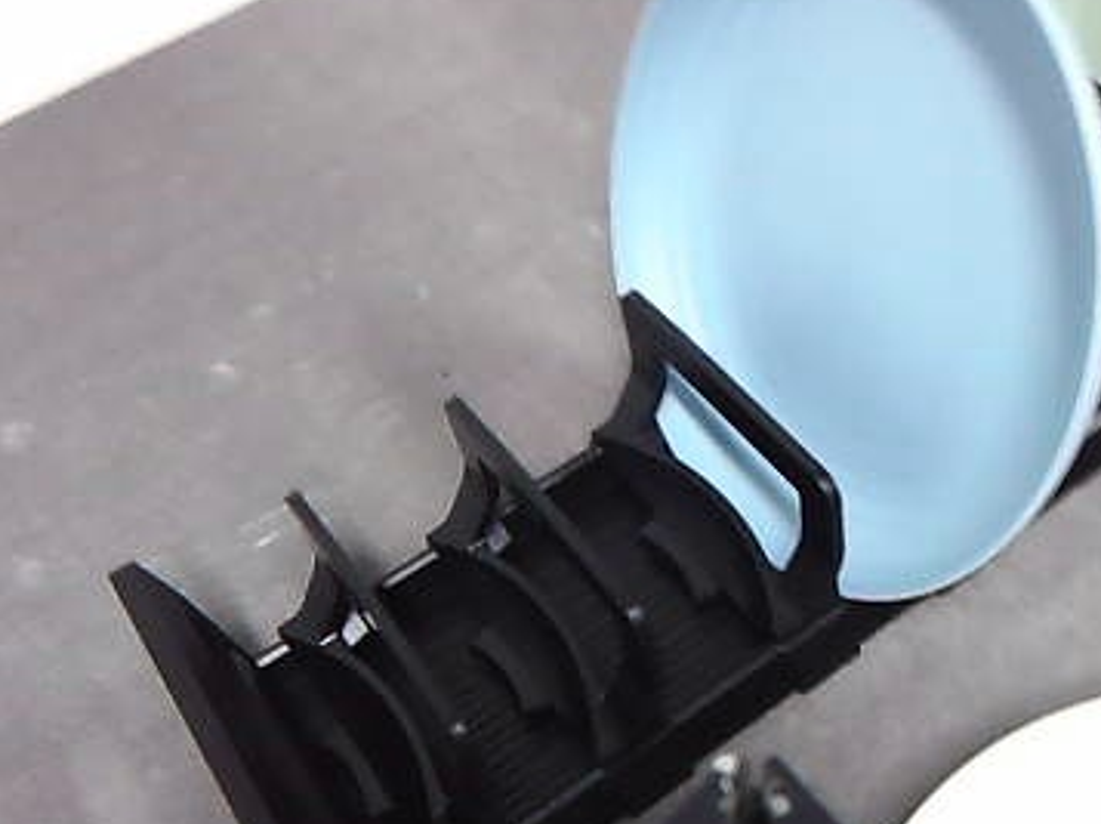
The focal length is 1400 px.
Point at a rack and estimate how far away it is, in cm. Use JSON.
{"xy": [408, 754], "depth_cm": 40.8}
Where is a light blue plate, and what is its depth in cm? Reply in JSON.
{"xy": [868, 199], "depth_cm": 40.0}
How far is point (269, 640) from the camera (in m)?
0.468
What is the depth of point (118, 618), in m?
0.483
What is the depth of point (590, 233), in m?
0.565
